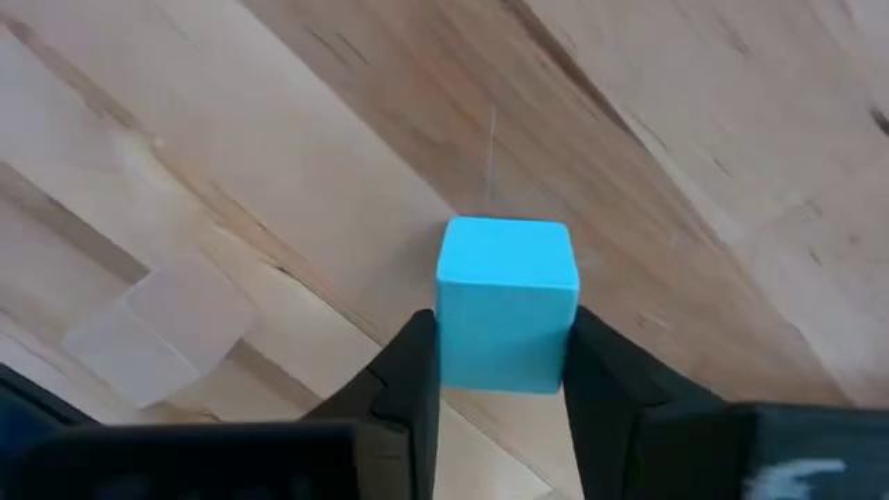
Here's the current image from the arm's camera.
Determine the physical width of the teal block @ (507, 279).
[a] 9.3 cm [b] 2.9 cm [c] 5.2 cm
b
